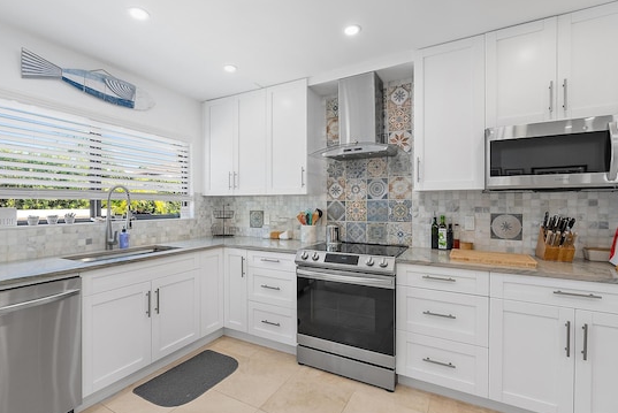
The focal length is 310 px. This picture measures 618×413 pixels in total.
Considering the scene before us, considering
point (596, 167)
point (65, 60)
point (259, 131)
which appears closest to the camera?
point (596, 167)

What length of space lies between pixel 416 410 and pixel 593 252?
1560 millimetres

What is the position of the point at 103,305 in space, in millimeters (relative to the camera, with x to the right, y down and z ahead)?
(-1360, 654, 1959)

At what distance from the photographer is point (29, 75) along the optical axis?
6.94 feet

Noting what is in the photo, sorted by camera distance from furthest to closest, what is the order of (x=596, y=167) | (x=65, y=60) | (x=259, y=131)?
(x=259, y=131), (x=65, y=60), (x=596, y=167)

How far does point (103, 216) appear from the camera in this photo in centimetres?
265

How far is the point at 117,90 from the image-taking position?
8.79 feet

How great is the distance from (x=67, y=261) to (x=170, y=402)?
1176mm

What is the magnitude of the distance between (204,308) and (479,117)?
8.95 feet

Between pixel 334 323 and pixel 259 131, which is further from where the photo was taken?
pixel 259 131

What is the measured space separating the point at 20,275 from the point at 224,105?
2.46 m

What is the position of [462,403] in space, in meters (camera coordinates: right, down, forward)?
(1.01, 1.31, 2.07)

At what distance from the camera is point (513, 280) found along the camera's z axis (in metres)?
1.91

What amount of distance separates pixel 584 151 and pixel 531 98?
18.7 inches

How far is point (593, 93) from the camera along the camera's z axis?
80.0 inches

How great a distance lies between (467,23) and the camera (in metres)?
2.19

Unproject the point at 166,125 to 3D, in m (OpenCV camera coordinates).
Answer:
(-1.49, -0.83, 3.18)

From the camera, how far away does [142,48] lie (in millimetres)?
2377

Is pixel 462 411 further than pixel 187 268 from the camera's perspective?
No

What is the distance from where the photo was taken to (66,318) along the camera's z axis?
1749 mm

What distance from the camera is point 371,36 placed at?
2.32m

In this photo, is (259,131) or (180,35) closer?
(180,35)

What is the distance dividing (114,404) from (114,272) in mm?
863
